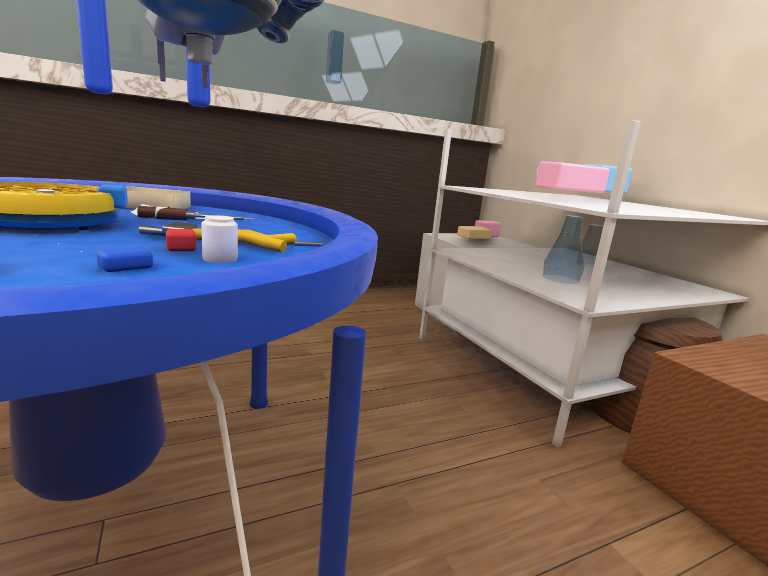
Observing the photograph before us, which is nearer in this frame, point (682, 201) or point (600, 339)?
point (600, 339)

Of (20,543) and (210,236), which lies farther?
(20,543)

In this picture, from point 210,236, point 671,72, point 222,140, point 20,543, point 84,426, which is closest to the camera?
point 210,236

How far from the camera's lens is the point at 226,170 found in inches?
96.05

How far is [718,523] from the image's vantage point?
122.2 centimetres

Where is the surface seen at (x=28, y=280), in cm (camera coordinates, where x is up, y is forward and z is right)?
(1.0, 55.9, -46.3)

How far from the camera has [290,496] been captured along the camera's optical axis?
1203 millimetres

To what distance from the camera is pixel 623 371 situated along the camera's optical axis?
65.37 inches

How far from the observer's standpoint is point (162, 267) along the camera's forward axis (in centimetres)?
67.3

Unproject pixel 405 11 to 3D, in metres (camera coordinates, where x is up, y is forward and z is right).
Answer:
(1.886, 2.926, 0.147)

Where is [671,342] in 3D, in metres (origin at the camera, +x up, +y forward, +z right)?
(-0.198, 1.562, 1.047)

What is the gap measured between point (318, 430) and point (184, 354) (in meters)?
1.13

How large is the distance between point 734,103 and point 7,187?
2.52 meters

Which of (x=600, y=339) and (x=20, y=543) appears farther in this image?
(x=600, y=339)

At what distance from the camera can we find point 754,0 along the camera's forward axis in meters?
1.75

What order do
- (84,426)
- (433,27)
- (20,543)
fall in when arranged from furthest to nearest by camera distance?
(433,27)
(20,543)
(84,426)

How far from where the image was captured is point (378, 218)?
2932 mm

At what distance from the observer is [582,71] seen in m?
2.48

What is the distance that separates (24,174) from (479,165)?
2.69 meters

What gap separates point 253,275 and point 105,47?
48.15 inches

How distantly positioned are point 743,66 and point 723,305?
1002 millimetres

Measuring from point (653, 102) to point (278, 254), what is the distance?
218.5cm

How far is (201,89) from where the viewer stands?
4.576ft
